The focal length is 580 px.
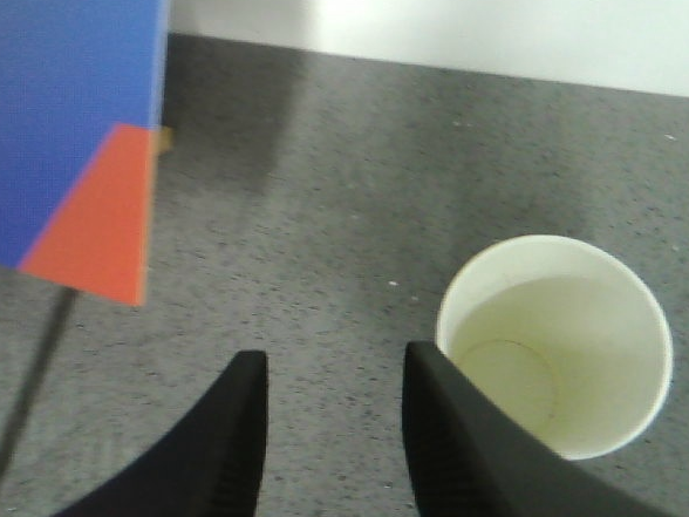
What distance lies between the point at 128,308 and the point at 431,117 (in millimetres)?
262

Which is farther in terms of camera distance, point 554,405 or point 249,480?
point 554,405

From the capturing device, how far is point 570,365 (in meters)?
0.299

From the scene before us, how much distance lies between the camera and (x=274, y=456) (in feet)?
1.167

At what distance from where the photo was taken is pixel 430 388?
100 millimetres

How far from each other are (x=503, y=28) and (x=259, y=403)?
359 mm

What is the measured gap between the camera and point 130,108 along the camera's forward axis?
22.2 cm

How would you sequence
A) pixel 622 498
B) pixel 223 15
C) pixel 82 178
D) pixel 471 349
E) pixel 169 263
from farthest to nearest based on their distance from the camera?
pixel 223 15, pixel 169 263, pixel 471 349, pixel 82 178, pixel 622 498

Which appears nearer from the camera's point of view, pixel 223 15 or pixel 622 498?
pixel 622 498

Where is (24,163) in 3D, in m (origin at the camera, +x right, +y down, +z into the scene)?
(-0.135, -0.040, 0.242)

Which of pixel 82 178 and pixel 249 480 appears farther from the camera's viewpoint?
pixel 82 178

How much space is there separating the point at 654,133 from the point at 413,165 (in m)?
0.169

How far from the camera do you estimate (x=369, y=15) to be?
16.22 inches

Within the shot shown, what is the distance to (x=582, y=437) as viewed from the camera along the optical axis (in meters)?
0.239

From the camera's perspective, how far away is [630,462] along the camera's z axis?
334mm

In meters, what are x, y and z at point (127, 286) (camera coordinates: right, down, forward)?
(-0.093, 0.012, 0.248)

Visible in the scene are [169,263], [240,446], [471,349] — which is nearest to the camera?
[240,446]

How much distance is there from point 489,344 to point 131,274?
0.220 meters

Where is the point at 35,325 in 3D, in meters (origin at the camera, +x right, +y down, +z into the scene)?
(-0.218, 0.047, 0.408)

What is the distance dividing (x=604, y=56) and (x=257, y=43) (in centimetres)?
27.1

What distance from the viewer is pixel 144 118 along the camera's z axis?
0.728 ft

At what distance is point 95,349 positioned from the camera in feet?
1.299

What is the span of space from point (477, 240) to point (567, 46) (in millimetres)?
145
